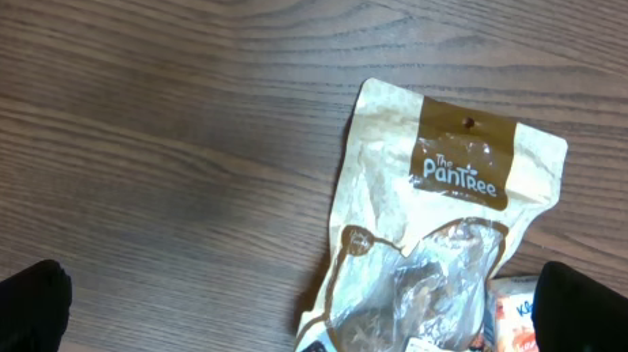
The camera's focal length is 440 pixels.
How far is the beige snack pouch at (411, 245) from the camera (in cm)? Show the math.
True size ~ 12.4 cm
Edges: (329, 224), (497, 268)
Size in pixels = sqrt((497 - 329)**2 + (268 - 224)**2) = 174 px
Distance from the camera = focal length * true size / size in pixels = 440 * 12.4 / 174 = 31.4 cm
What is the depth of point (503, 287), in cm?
31.6
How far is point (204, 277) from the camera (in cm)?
31.2
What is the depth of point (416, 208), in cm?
28.7
